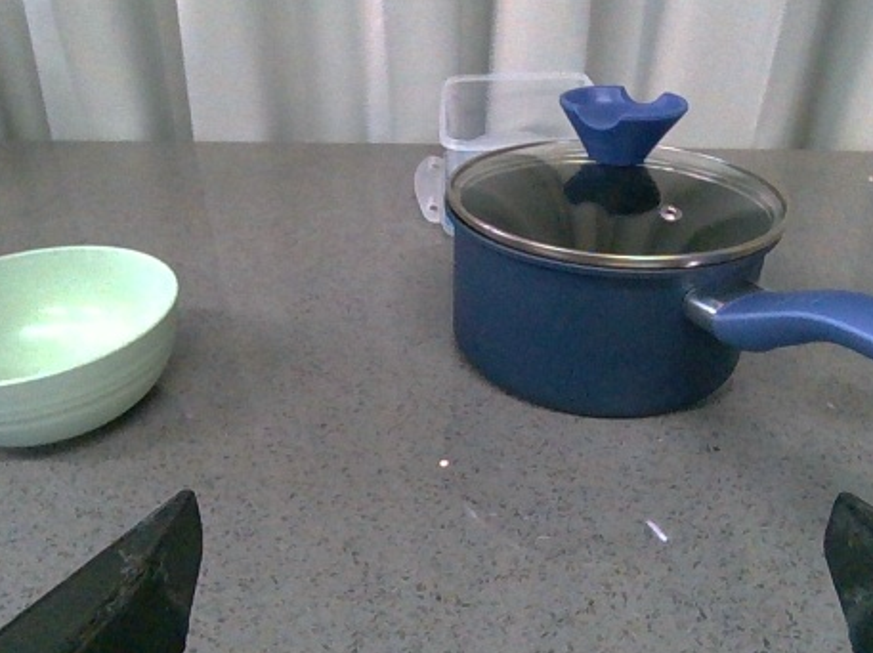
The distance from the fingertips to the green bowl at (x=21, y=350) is 15.0 in.
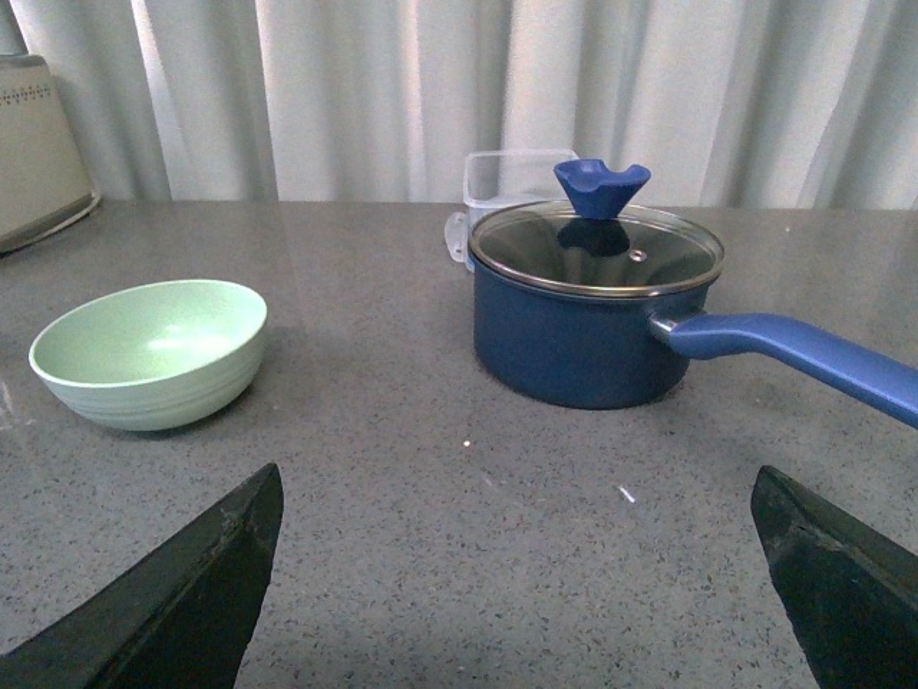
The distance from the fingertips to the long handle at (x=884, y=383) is 8.6 in.
